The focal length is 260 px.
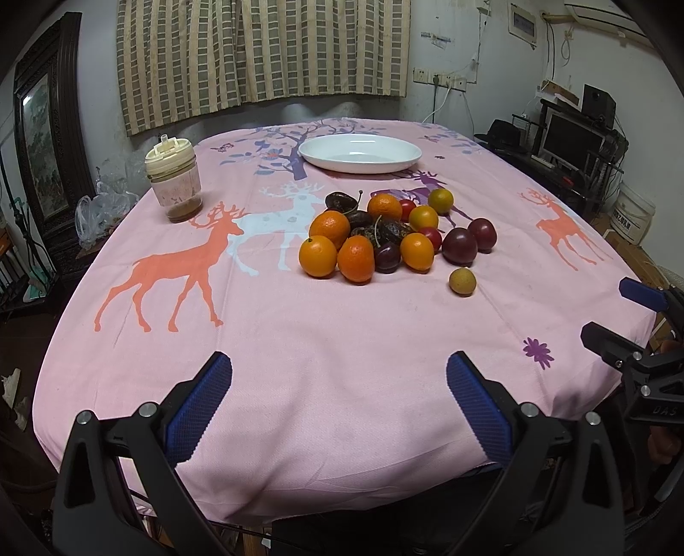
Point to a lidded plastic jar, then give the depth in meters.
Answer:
[173,184], 0.308 meters

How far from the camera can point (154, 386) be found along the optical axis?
0.166 metres

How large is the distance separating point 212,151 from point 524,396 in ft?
2.626

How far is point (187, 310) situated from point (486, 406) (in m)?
0.252

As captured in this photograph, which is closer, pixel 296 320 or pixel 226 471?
pixel 226 471

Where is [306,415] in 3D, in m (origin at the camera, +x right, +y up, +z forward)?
(-0.020, -0.084, 0.150)

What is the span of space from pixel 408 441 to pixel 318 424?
0.056 m

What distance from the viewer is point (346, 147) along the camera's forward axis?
0.563 meters

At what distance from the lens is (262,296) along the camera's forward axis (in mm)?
240

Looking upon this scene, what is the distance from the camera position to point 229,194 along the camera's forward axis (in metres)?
0.402

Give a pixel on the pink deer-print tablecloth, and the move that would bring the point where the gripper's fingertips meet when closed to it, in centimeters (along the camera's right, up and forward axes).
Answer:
(299,342), offset (-3.1, -1.3, 7.1)

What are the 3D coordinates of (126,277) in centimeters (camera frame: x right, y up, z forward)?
(-27.1, 0.6, 25.6)

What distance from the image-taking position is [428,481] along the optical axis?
129 mm

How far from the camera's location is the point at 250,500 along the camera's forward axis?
11.4 cm

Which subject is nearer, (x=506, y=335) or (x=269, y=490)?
(x=269, y=490)

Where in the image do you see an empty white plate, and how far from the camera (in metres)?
(360, 153), 0.546 metres

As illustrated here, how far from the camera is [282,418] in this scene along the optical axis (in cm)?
14.8

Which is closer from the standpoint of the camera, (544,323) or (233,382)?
(233,382)

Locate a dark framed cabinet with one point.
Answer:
[42,149]

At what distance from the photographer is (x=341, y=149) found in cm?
55.4

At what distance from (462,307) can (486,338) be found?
4.2cm
